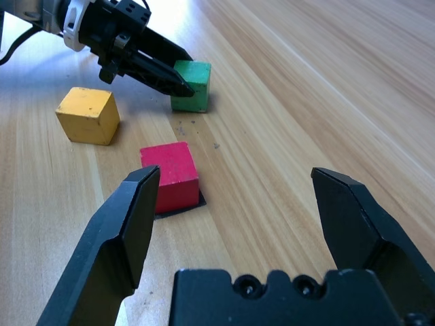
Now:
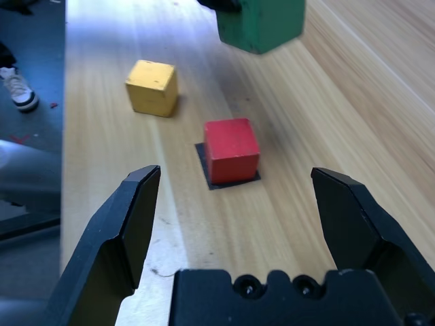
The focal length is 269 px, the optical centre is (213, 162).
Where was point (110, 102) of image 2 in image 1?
[44, 132]
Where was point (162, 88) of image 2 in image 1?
[97, 115]
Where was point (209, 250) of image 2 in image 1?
[149, 289]
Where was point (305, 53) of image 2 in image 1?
[251, 73]
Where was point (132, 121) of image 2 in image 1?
[68, 151]
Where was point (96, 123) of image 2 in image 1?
[26, 156]
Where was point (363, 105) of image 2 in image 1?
[308, 121]
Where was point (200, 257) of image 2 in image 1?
[138, 298]
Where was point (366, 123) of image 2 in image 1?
[311, 139]
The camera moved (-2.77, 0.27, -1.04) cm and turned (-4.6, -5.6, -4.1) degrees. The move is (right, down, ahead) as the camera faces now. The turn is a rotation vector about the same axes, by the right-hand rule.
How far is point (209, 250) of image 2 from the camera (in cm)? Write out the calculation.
Same point in image 1: (149, 289)
Lens distortion: small
Corrected for the turn = (149, 289) rotated by (4.6, 5.6, 4.1) degrees = (170, 258)
Shift in x = 170 - 209 = -39 px
Pixels from centre = 170 - 213 = -43 px
Depth = (focal length · move right - pixels from centre · move ahead) / shift = (269 · (-2.77) - (-43) · (-1.04)) / (-39) = (-745.13 - 44.72) / (-39) = -789.85 / (-39) = 20.3 cm
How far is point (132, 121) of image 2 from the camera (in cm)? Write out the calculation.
Same point in image 1: (68, 151)
Lens distortion: small
Corrected for the turn = (68, 151) rotated by (4.6, 5.6, 4.1) degrees = (101, 121)
Shift in x = 101 - 132 = -31 px
Pixels from centre = 101 - 213 = -112 px
Depth = (focal length · move right - pixels from centre · move ahead) / shift = (269 · (-2.77) - (-112) · (-1.04)) / (-31) = (-745.13 - 116.48) / (-31) = -861.61 / (-31) = 27.8 cm
